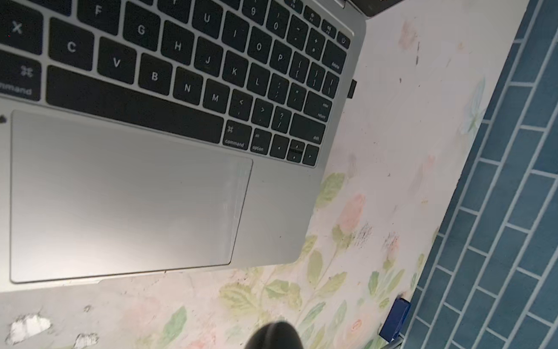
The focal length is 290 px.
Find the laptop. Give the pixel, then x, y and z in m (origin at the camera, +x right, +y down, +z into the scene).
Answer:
(281, 206), at (0.002, 0.028, 0.257)

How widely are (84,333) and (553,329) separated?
2.169 ft

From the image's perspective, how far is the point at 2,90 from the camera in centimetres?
13.4

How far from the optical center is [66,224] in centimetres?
16.0

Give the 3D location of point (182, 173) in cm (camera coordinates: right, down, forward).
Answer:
(-6.4, 0.1, 19.4)

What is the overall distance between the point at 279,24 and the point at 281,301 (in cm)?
25.2

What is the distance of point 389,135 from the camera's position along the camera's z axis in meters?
0.348

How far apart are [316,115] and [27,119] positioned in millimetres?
188

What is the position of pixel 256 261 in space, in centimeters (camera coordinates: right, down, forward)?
(-2.1, 7.7, 26.0)

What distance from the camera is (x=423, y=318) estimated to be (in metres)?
0.596

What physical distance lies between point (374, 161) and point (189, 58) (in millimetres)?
240

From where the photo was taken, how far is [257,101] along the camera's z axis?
21.3cm

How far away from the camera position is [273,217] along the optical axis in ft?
0.840

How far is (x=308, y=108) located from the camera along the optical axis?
0.804 feet

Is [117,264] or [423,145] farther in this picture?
[423,145]

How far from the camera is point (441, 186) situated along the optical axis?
1.631 feet

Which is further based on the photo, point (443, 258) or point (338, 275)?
point (443, 258)
